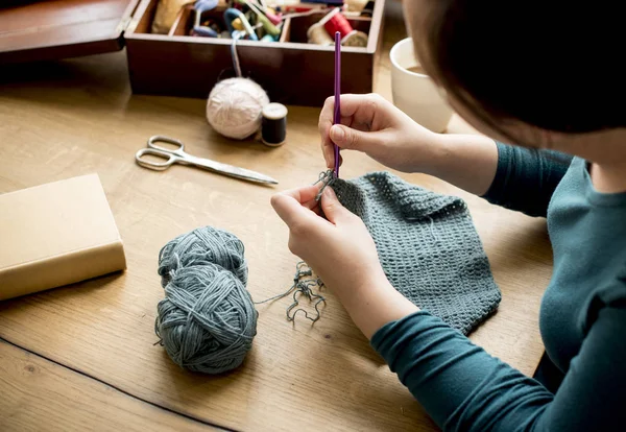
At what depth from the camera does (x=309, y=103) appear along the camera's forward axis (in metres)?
1.06

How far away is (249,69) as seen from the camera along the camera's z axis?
3.41 feet

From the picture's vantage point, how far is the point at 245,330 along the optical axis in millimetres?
681

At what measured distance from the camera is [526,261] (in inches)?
32.0

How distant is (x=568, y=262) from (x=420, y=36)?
0.94 feet

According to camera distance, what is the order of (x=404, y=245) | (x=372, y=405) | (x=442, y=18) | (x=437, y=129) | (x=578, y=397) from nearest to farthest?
(x=442, y=18), (x=578, y=397), (x=372, y=405), (x=404, y=245), (x=437, y=129)

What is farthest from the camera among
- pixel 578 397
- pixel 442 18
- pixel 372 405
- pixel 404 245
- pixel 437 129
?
pixel 437 129

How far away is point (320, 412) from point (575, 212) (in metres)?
0.32

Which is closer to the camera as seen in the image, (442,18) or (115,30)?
(442,18)

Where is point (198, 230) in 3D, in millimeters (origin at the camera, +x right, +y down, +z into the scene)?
(-132, 16, 758)

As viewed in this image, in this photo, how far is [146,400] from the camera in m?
0.67

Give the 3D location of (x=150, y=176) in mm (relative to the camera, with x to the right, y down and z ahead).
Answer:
(-228, -55, 926)

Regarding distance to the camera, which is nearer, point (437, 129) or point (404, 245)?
point (404, 245)

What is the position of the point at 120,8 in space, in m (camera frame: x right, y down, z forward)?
(-0.32, -0.35, 1.10)

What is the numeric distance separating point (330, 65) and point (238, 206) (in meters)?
0.28

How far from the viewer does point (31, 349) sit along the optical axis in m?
0.72

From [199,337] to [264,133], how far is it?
1.33 feet

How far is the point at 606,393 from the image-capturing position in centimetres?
50

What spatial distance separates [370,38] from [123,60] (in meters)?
0.45

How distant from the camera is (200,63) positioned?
1.05 m

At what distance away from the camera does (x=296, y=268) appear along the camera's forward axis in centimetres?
81

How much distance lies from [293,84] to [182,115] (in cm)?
18
